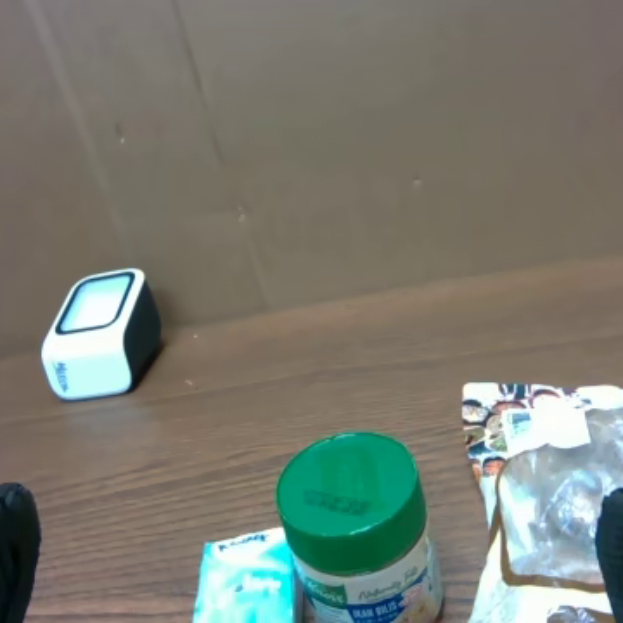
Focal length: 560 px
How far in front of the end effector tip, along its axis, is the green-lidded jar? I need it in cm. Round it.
About 11 centimeters, forward only.

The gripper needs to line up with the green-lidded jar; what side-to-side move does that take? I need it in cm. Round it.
Probably 1 centimeter right.

